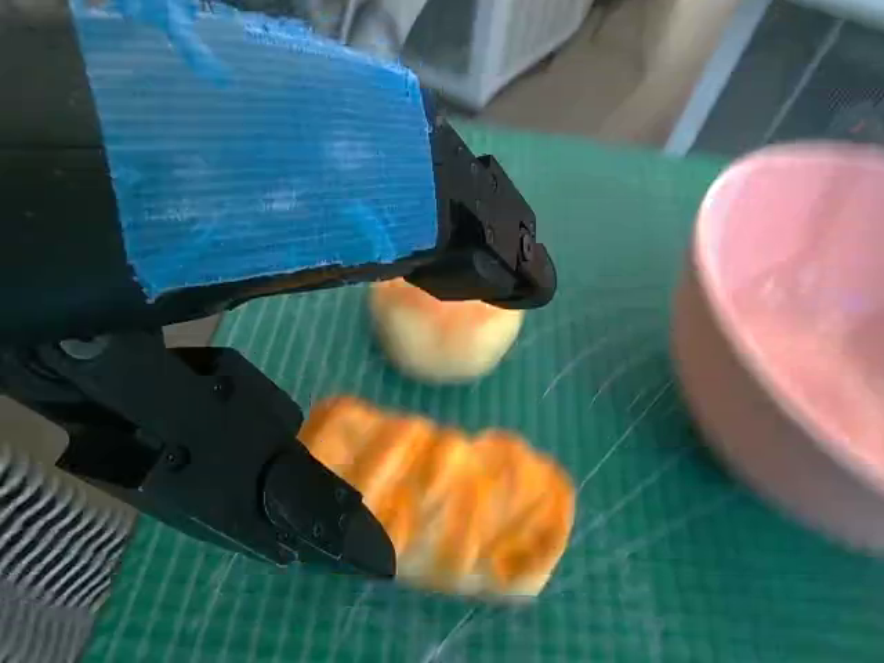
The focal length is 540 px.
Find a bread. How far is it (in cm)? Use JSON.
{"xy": [439, 341], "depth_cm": 24.5}
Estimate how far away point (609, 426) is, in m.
0.265
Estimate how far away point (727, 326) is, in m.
0.201
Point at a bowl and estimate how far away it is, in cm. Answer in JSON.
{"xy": [778, 328], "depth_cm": 30.0}
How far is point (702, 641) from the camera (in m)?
0.212
